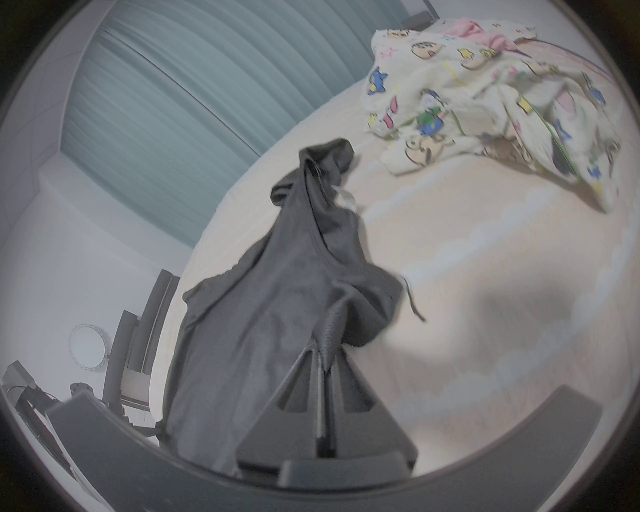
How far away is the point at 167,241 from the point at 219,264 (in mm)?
2255

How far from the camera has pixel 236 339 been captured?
0.18m

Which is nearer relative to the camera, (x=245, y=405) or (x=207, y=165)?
(x=245, y=405)

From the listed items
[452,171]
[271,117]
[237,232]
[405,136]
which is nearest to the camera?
[452,171]

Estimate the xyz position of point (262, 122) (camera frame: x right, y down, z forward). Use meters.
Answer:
(-0.454, -1.064, 1.123)

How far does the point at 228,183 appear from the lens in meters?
1.50

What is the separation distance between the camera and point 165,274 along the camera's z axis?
1661mm

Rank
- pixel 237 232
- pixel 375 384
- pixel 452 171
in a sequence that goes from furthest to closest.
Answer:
pixel 237 232 → pixel 452 171 → pixel 375 384

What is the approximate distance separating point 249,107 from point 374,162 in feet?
4.73

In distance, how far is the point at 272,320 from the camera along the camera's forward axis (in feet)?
0.53

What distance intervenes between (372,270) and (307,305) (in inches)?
2.54

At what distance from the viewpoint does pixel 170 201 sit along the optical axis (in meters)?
1.51

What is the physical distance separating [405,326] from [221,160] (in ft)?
5.87

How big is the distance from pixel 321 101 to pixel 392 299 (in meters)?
1.53

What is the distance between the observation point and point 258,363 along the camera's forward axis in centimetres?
14.4

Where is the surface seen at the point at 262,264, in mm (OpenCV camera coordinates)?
(-78, 11, 232)

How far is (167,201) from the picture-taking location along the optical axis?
1505mm

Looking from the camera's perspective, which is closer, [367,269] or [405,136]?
[367,269]

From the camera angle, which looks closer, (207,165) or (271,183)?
(271,183)

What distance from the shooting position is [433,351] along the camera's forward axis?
0.08 m

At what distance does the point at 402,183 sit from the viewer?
15.4cm

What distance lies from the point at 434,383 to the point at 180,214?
239.9 cm

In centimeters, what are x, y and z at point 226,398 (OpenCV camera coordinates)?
(-10.6, 16.1, 14.6)
